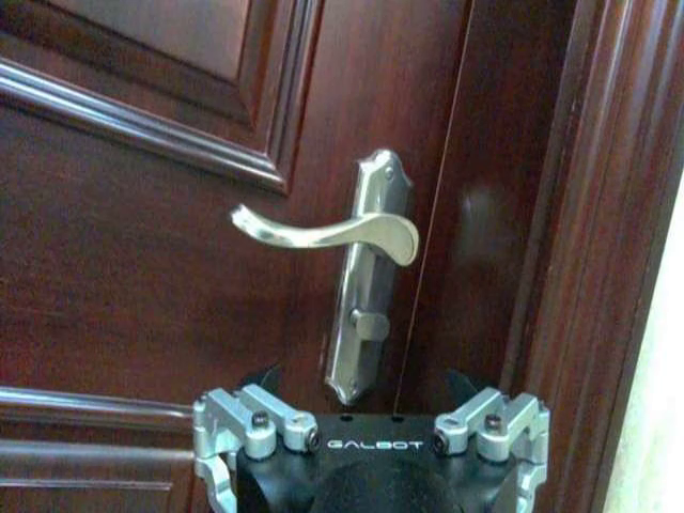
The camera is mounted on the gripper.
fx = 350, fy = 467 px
### What's the depth to pixel (550, 482) (centimetres)? Roughly is fine. Format: JSON
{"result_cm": 21}

### What's the distance from my viewpoint to pixel (357, 354) (centimetres)? Roughly is fine. Format: JSON
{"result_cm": 27}

### Of pixel (335, 199) and pixel (526, 249), which has the smaller depth? Format: JSON
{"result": "pixel (526, 249)"}

### Could you check which is nearer to the camera, pixel (577, 492) or pixel (447, 338)? Format: JSON
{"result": "pixel (577, 492)"}

